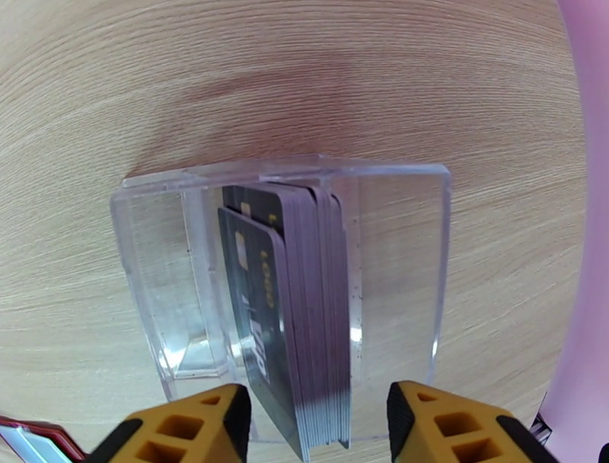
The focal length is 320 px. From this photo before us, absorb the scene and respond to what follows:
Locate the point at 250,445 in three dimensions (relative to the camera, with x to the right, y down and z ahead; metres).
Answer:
(-0.043, 0.136, 0.175)

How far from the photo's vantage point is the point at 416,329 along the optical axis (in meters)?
0.170

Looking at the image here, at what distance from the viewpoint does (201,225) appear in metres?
0.135

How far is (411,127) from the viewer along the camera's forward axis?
0.140 meters

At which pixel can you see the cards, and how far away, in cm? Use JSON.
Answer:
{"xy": [293, 304], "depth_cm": 7.9}

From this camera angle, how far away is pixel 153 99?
0.380 feet

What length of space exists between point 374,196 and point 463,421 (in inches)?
4.11

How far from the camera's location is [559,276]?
18.8 centimetres

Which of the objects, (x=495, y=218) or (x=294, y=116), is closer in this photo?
(x=294, y=116)

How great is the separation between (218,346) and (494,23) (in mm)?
240

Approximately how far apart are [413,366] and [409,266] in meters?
0.068

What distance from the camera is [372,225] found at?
5.87 inches

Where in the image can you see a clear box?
(400,228)

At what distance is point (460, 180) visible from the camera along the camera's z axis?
0.152m

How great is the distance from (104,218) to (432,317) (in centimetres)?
17.9

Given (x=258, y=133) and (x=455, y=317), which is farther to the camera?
(x=455, y=317)

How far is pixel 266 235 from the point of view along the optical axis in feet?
0.261

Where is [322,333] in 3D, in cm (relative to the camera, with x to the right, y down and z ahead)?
(0.2, 2.5, 8.3)

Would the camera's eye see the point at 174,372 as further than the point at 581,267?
No
